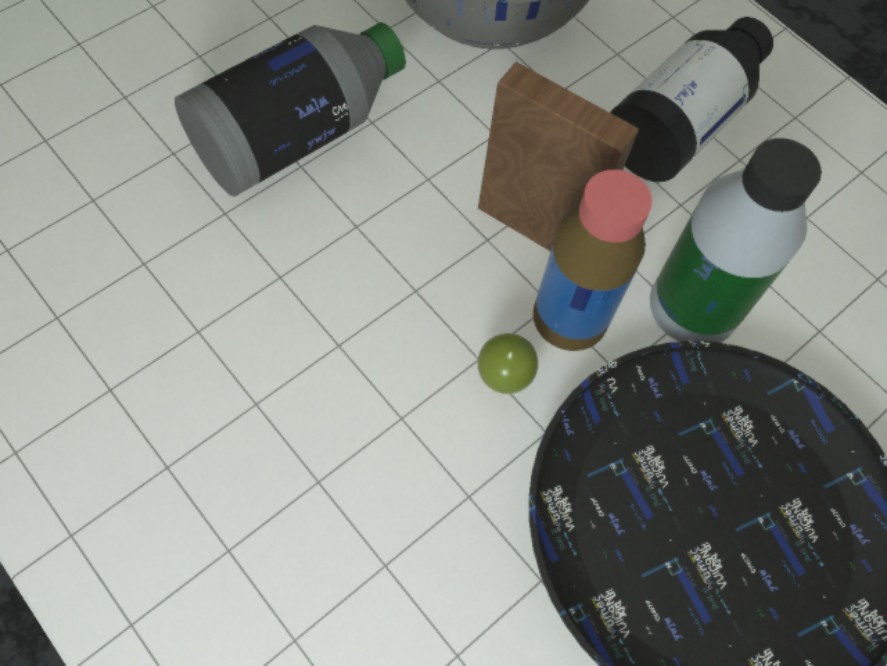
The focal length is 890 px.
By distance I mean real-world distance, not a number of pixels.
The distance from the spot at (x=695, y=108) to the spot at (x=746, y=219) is 126 millimetres.
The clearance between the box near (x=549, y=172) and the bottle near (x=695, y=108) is 59 millimetres.
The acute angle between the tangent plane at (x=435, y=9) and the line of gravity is 10 deg.
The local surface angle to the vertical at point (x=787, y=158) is 90 deg.
